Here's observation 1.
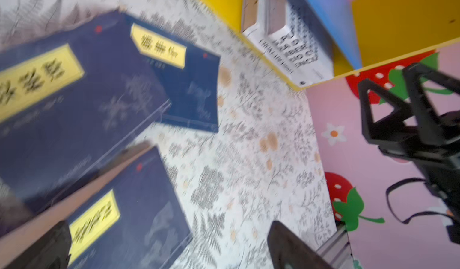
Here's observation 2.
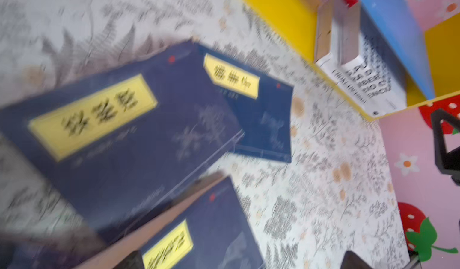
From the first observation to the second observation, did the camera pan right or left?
Left
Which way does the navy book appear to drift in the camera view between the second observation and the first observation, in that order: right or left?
Left
